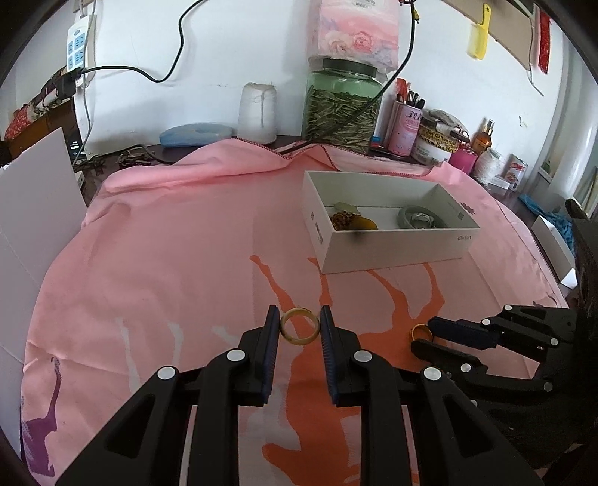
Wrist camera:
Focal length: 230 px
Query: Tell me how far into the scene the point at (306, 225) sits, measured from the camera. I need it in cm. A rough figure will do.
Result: 23
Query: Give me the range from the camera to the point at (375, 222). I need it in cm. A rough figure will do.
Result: 25
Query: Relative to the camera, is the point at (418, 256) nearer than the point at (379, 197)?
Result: yes
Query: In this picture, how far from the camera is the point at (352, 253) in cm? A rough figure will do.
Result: 18
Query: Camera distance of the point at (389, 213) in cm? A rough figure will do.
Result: 26
